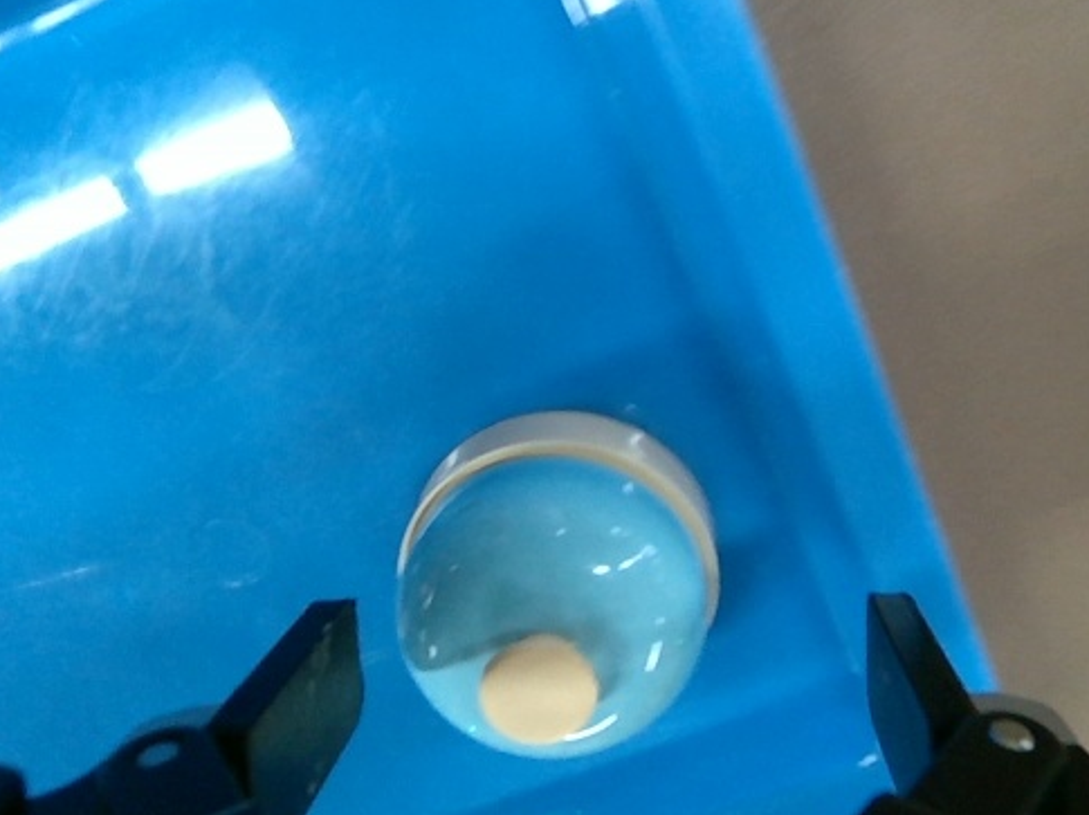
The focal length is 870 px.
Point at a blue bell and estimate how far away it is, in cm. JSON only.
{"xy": [557, 575], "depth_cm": 14.3}
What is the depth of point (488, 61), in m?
0.157
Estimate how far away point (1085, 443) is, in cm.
18.4
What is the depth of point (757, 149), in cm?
13.3
